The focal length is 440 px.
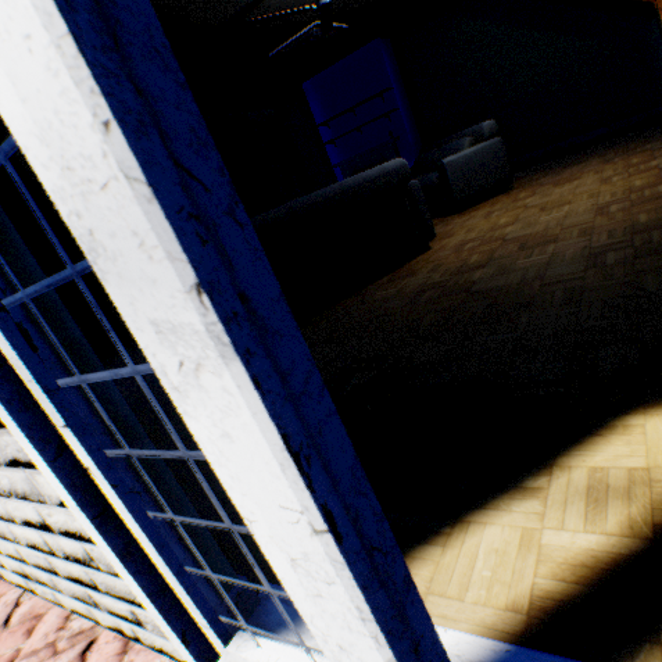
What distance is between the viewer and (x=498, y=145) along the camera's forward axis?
6.14 meters

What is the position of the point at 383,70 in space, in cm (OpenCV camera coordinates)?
(109, -526, 912)

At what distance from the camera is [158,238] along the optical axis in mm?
430

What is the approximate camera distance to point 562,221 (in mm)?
3826

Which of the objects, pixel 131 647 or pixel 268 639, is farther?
pixel 131 647

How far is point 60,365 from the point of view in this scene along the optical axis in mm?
958

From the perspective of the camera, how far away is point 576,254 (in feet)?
9.64

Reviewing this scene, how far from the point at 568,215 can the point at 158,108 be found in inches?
167

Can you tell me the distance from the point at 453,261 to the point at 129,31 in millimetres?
3825

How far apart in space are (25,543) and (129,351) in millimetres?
5299

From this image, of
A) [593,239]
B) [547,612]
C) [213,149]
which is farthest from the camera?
[593,239]

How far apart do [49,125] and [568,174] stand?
666 centimetres

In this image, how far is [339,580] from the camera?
56 centimetres

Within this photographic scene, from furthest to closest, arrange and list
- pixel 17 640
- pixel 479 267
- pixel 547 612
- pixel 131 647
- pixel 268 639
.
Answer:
pixel 479 267, pixel 17 640, pixel 131 647, pixel 268 639, pixel 547 612

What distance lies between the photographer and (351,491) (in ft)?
2.04

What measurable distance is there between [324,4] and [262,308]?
569 centimetres

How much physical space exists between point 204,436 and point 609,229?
11.4ft

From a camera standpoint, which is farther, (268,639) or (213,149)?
(268,639)

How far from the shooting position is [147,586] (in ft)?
3.36

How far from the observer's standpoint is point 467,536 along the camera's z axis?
1223 millimetres

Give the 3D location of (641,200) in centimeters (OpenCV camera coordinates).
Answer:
(250, -104, 348)

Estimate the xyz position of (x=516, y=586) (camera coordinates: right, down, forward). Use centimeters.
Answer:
(45, 62, 103)

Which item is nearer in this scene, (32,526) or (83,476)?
(83,476)
